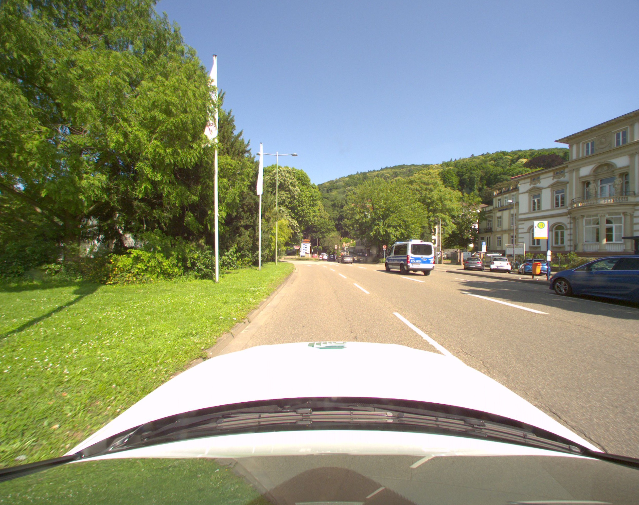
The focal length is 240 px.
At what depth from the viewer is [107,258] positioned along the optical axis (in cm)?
926

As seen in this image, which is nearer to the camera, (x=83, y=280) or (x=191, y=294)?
(x=191, y=294)

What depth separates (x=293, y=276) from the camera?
1592 cm

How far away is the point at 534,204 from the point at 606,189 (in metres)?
6.92

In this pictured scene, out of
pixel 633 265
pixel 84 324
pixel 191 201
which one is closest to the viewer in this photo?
pixel 84 324

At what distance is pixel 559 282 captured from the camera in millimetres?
9091

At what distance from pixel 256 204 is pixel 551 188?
114 feet

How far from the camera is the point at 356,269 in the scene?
22.3 metres

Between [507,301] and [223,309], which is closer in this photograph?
[223,309]

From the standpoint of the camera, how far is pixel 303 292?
9391 millimetres

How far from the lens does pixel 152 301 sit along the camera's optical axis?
21.3 feet

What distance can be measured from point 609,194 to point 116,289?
40.2 meters

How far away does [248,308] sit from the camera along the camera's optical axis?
6.06 metres

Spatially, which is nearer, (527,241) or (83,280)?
(83,280)

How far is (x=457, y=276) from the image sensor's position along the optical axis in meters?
16.5

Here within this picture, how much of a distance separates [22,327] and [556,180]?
42.2 metres

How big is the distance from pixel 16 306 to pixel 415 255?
16.9m

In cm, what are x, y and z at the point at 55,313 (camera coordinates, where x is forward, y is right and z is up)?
(515, -578, -132)

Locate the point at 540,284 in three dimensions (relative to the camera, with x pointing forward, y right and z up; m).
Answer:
(13.11, 11.87, -1.81)

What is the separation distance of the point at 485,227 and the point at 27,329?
70.2 meters

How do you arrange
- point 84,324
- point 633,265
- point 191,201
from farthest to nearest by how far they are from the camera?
point 191,201, point 633,265, point 84,324

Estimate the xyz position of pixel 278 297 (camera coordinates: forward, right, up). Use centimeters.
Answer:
(831, -159, -161)

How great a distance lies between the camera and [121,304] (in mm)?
6170
